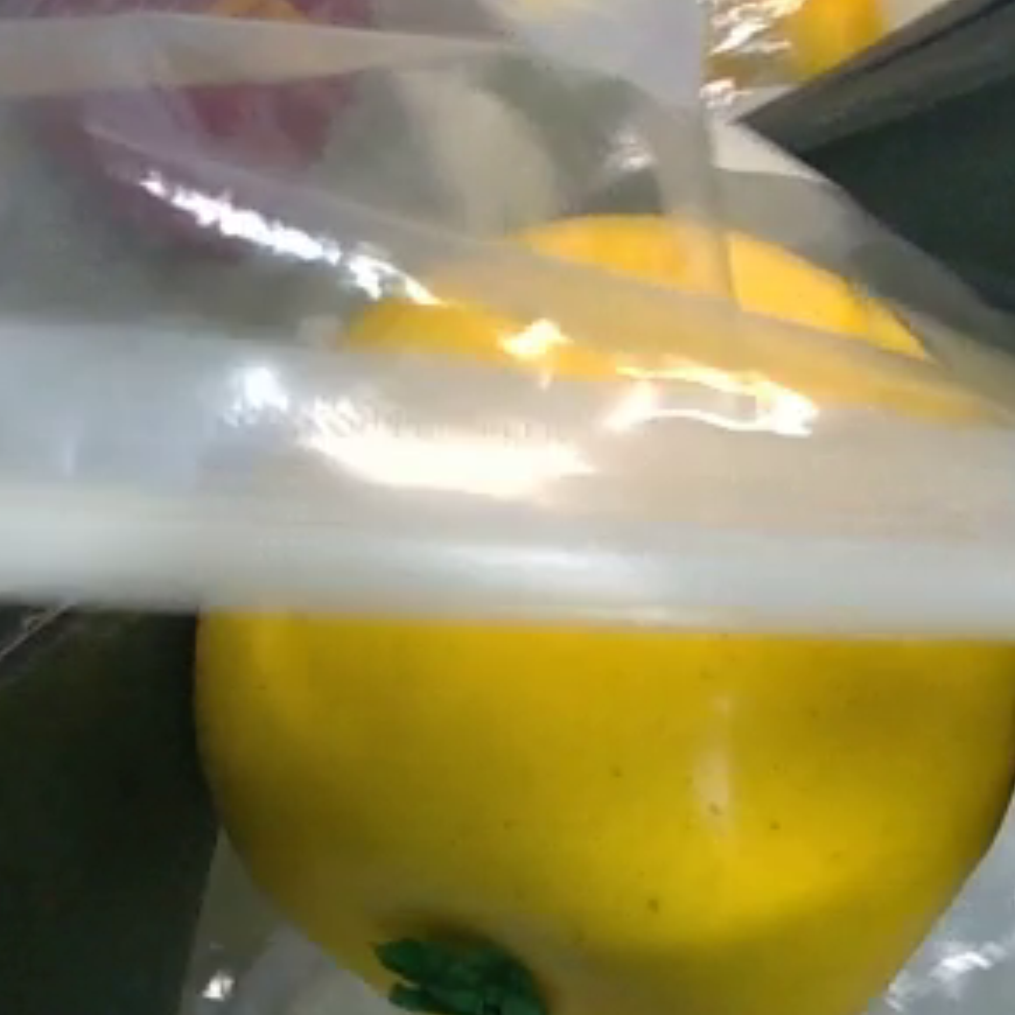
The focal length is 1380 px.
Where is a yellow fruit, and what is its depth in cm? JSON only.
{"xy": [631, 880], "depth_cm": 10.5}
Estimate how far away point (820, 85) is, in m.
0.167
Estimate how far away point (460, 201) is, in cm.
12.8
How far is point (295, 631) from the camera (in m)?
0.110
